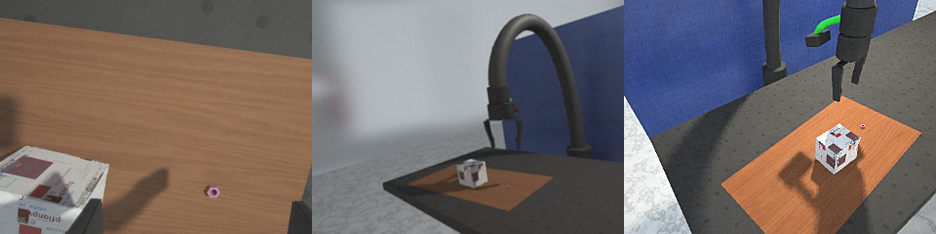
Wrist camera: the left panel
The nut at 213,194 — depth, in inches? It's 8.9 inches away.
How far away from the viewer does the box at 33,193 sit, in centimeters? The box at 33,193 sits about 17.3 centimeters away.
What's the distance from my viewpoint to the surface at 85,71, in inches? I'd say 8.3 inches.
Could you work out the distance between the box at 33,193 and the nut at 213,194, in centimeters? Roughly 14.0 centimeters.
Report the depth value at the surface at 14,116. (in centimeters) Looks like 22.7 centimeters.
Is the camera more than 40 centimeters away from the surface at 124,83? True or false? false
